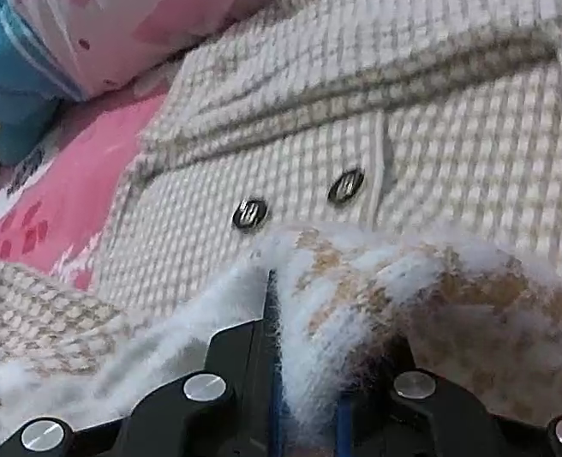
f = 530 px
Question: Next: depth of point (49, 194) minus depth of point (310, 97). Measure in mm. A rough figure will do. Return JSON.
Answer: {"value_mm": 354}

Question: what is distance between point (541, 237) and point (210, 437)
Measure in mm. A rough figure will do. Return JSON.
Answer: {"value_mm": 186}

Question: From point (74, 223), how far is point (440, 15) (mm)? A rough figure will do. Return JSON.
Answer: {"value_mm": 455}

Question: What is the depth value of point (440, 15) (mm)? A rough figure will do. Return JSON.
Answer: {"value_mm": 321}

Question: Judging from the image, how far is point (310, 97) from point (330, 406) (mm)? A rough figure will do. Return JSON.
Answer: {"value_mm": 294}

Question: distance from camera to point (541, 237) (mm)? A rough figure will do. Return JSON.
Answer: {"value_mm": 212}

Question: Give me the range from the camera to point (330, 406). Measure in mm. A rough figure will do. Return JSON.
Answer: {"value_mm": 83}

Question: camera to point (210, 437) distance pls
Measure in mm. A rough figure will do. Return JSON.
Answer: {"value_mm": 77}

